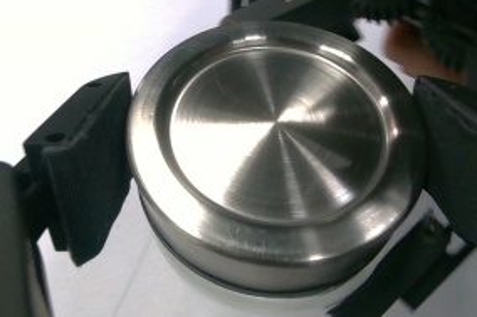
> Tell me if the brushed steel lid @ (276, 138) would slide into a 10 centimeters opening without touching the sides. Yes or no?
yes
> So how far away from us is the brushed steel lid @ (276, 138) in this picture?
87 millimeters
